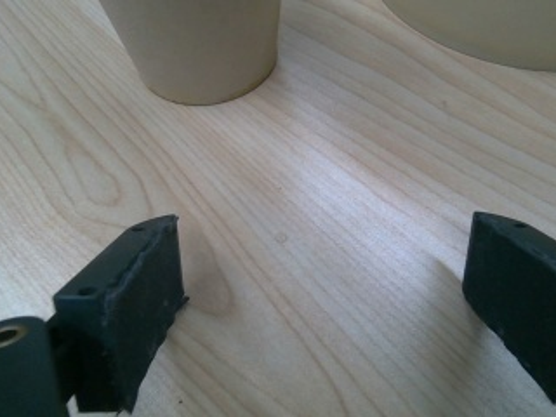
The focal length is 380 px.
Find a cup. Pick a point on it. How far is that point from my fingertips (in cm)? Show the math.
Where the fingertips would meet: pixel (321, 230), depth: about 11.2 cm
Cup: pixel (198, 42), depth: about 11.3 cm
Forward = object depth - fingertip depth = 11.3 - 11.2 = 0.1 cm
Right of the fingertips: about -3.7 cm
Down from the fingertips: about -5.6 cm
Straight-line distance = sqrt(forward^2 + right^2 + down^2) = sqrt(0.1^2 + (-3.7)^2 + (-5.6)^2) = 6.7 cm
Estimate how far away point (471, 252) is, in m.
0.088
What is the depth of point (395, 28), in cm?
15.7
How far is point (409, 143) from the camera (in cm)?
12.7
